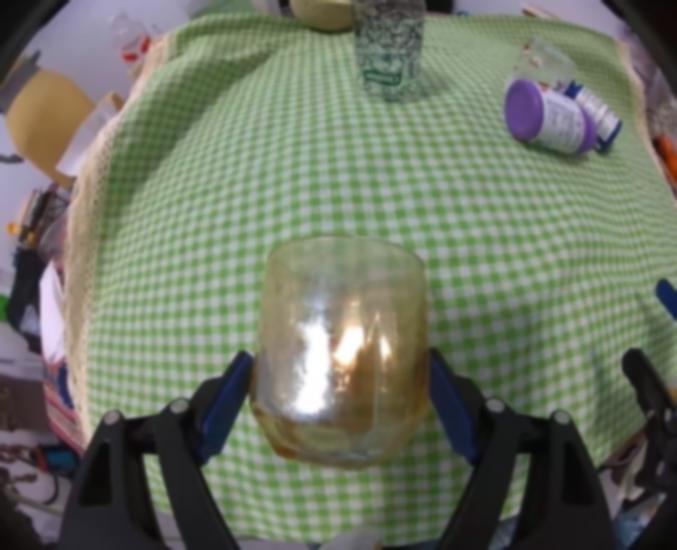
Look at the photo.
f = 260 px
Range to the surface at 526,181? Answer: approx. 0.171 meters
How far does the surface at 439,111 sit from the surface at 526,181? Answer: approx. 0.105 meters
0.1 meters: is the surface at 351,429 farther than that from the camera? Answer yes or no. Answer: no
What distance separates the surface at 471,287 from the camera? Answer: approx. 0.154 meters
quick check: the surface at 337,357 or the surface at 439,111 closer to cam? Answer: the surface at 337,357
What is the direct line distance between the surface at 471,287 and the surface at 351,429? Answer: approx. 0.121 meters
